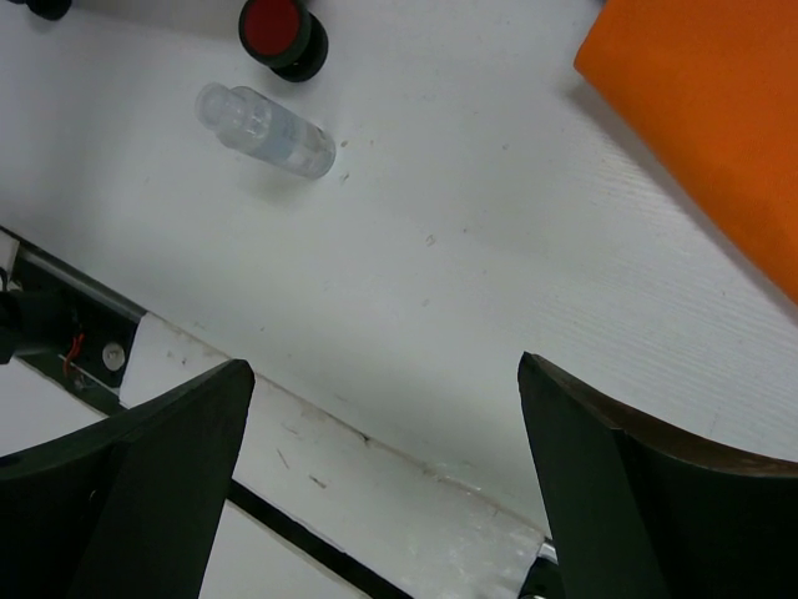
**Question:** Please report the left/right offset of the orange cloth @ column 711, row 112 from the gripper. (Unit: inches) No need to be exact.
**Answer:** 7 in to the right.

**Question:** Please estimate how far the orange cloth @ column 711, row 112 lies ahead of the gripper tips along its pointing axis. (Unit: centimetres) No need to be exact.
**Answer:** Something like 16 cm.

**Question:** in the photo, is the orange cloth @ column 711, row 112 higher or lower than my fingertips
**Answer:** In the photo, the orange cloth @ column 711, row 112 appears higher than the fingertips.

